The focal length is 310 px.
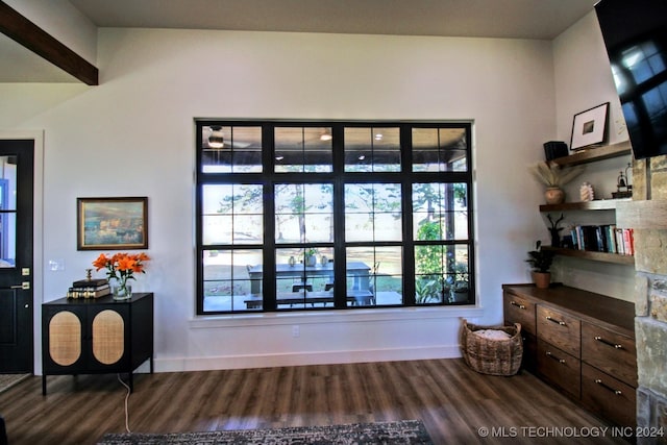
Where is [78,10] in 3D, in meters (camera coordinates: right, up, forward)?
(-2.42, 2.01, 2.94)

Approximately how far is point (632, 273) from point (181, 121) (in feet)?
15.0

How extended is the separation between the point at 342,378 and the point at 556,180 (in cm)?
307

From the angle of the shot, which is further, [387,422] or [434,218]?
[434,218]

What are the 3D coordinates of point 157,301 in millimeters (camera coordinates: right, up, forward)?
(-1817, -820, 3199)

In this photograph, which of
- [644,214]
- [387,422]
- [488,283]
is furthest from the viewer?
[488,283]

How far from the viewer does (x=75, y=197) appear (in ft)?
10.4

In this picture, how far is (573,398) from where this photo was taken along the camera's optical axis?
2523 mm

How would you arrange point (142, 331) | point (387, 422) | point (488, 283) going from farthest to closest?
1. point (488, 283)
2. point (142, 331)
3. point (387, 422)

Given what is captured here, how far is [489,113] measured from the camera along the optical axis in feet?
11.5

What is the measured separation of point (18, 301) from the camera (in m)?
3.12

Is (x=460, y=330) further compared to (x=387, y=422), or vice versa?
(x=460, y=330)

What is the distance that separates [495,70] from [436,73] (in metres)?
0.70

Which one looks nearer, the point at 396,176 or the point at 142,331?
the point at 142,331

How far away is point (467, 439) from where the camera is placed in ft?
6.93

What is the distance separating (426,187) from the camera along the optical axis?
3568 mm

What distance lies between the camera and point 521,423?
2.27 meters

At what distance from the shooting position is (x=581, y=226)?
3.06 m

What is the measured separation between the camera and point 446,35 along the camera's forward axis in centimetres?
345

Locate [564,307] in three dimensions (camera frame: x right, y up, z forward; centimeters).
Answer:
(199, -74, 266)

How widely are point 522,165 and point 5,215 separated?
5528 millimetres

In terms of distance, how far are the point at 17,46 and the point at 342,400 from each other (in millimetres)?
3969

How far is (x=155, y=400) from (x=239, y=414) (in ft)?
2.63
